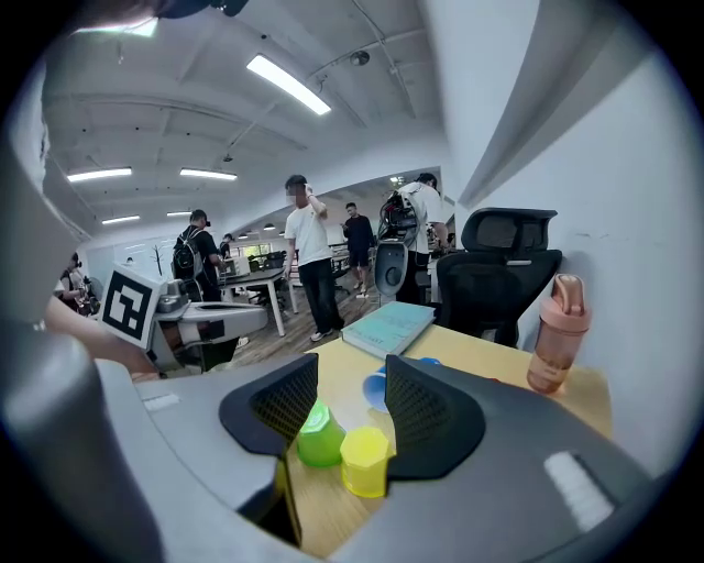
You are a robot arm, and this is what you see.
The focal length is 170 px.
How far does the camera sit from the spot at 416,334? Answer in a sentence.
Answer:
That's 0.40 m.
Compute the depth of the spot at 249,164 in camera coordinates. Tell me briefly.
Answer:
Around 3.75 m.
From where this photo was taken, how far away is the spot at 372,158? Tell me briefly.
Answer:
Maybe 2.68 m.
